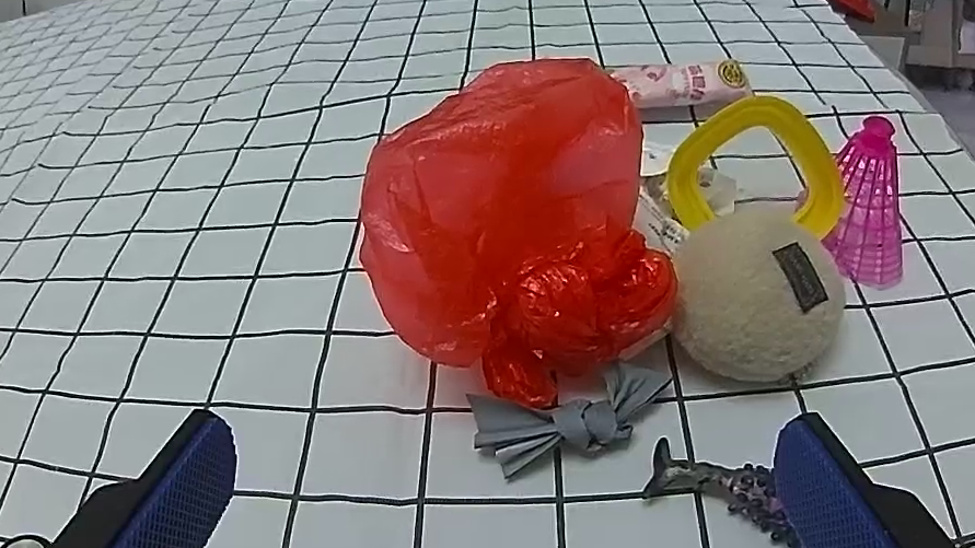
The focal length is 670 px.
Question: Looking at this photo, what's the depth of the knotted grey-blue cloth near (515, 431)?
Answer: approximately 21.8 cm

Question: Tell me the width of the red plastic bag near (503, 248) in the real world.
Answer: approximately 9.9 cm

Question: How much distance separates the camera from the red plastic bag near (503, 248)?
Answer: approximately 20.8 cm

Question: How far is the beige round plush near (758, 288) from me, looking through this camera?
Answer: approximately 21.7 cm

